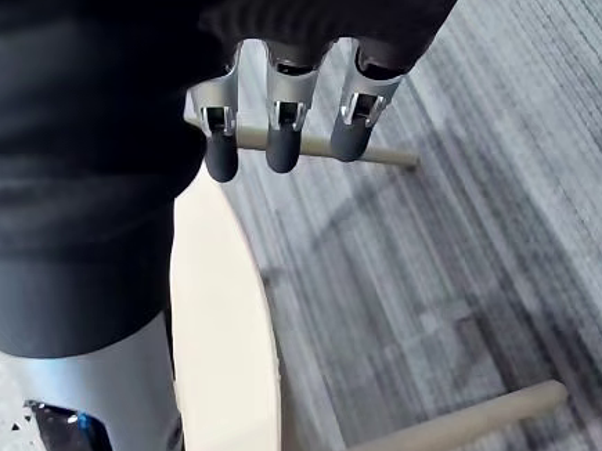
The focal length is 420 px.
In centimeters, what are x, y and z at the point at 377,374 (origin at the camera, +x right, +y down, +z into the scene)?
(12.6, 25.0, 70.1)

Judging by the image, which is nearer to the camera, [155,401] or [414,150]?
[155,401]

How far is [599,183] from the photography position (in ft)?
1.53

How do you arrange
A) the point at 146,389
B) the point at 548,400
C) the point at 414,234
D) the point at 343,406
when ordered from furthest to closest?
1. the point at 343,406
2. the point at 414,234
3. the point at 548,400
4. the point at 146,389

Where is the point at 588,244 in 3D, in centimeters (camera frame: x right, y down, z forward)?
(31.3, 2.1, 47.4)

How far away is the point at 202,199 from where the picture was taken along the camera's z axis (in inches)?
12.17

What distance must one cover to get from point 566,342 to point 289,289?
20.42 inches

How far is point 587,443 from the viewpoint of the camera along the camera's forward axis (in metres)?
0.47

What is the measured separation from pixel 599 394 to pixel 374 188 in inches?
15.71

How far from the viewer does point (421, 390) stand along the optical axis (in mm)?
632

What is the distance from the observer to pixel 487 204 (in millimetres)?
560

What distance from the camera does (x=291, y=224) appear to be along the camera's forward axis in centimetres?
88.6

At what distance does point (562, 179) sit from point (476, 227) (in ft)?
0.37

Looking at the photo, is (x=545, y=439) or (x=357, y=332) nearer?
(x=545, y=439)

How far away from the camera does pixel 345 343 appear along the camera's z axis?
75.9 centimetres

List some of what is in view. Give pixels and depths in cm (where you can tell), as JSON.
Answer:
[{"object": "grey striped carpet", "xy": [565, 163], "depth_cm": 49.1}, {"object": "cream round table", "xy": [226, 360]}]

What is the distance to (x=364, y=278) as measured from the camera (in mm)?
723

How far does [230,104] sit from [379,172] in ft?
1.86
